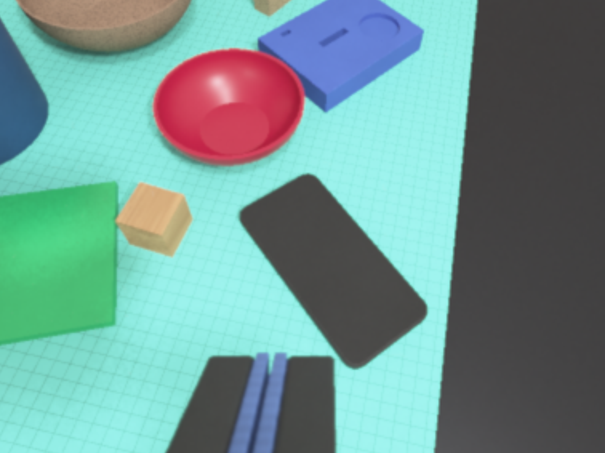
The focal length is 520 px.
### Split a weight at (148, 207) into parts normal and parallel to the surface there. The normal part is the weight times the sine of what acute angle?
90°

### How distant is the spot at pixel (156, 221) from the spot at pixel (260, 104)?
15 cm

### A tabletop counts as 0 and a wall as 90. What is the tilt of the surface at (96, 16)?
0°

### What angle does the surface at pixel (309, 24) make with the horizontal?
0°

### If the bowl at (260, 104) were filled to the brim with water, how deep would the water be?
3 cm

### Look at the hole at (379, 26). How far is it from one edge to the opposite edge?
4 cm

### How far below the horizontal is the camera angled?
60°

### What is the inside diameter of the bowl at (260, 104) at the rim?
11 cm

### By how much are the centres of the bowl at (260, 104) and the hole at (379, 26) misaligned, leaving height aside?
16 cm

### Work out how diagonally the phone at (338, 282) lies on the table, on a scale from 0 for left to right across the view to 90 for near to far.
55°

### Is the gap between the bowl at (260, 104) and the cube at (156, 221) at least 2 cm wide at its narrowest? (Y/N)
Y

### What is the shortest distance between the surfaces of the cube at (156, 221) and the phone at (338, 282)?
3 cm

